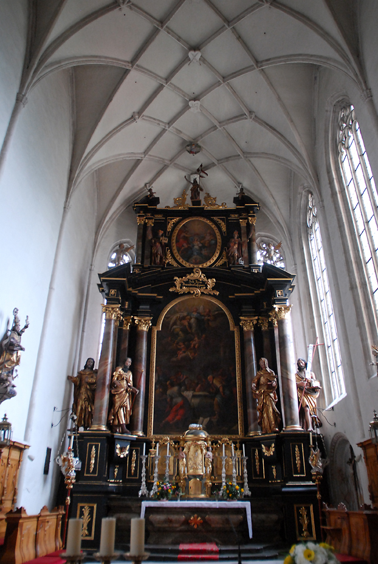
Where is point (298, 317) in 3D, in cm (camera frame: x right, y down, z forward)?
(393, 129, 1700)

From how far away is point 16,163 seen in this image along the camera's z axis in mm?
10336

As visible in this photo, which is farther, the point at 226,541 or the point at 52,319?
the point at 52,319

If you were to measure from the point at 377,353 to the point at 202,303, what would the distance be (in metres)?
6.30

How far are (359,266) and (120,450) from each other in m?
7.63

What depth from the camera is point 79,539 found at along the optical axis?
10.7ft

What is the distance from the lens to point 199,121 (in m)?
16.4

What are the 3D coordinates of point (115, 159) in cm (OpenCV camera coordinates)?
(-248, -414, 1608)

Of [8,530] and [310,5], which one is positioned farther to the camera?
[310,5]

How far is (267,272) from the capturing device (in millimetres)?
14219

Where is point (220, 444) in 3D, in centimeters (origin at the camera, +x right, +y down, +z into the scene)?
(86, 436, 1273)

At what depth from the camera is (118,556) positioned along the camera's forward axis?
3.28 meters

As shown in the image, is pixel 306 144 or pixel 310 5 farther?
pixel 306 144

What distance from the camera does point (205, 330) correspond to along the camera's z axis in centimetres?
1437

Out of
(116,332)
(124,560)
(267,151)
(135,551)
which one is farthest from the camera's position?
(267,151)

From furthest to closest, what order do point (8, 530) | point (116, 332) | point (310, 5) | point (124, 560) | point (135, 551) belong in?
1. point (116, 332)
2. point (310, 5)
3. point (124, 560)
4. point (8, 530)
5. point (135, 551)

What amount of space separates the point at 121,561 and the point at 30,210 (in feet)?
25.6

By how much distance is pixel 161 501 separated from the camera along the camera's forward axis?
10.6 m

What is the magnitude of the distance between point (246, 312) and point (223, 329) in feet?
2.86

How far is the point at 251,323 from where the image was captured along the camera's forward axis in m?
14.2

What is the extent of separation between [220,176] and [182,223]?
13.0 ft

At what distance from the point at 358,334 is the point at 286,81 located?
7971mm

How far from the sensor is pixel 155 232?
52.1ft
